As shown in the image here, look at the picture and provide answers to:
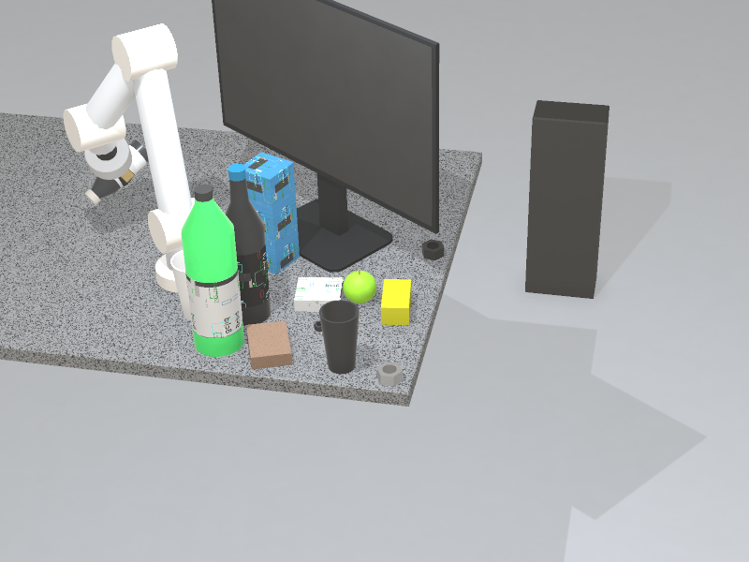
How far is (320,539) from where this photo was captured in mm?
3402

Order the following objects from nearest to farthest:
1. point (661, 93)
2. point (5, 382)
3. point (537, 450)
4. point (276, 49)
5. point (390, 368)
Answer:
point (390, 368), point (276, 49), point (537, 450), point (5, 382), point (661, 93)

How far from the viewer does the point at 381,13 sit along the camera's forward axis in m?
5.858

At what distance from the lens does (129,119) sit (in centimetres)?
516.0

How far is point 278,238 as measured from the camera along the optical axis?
105.34 inches

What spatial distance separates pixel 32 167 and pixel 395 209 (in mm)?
894

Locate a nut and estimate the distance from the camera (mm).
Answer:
(389, 374), 2422 mm

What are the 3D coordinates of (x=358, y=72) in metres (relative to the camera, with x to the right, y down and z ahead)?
(-0.029, -0.363, 2.530)

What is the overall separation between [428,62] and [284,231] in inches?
18.80

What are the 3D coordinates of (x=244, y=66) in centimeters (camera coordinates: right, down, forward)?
(-24.8, -41.1, 277.2)

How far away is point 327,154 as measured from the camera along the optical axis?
269.7 centimetres

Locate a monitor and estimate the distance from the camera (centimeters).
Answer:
[335, 113], 262.6 centimeters

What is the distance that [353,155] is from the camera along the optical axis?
263.9cm

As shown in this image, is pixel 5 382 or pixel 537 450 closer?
pixel 537 450

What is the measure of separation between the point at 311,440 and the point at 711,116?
7.072ft

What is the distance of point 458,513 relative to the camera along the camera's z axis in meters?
3.464

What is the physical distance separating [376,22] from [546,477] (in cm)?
150.9

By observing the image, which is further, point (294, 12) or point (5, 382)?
point (5, 382)

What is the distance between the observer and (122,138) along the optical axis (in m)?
2.644
